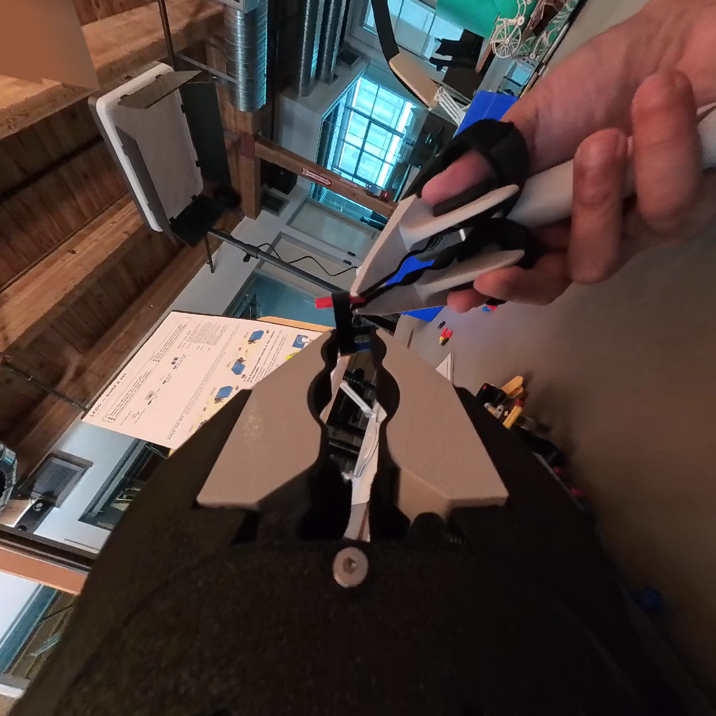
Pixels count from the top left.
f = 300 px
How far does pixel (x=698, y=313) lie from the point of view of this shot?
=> Roughly 5.7 inches.
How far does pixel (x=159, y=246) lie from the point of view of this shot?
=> Roughly 156.7 inches.
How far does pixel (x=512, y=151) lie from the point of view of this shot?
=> Roughly 5.2 inches.
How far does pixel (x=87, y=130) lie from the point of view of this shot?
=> Roughly 100.4 inches.
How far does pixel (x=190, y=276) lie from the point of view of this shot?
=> Roughly 173.3 inches.
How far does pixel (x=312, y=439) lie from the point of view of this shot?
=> Roughly 3.0 inches.
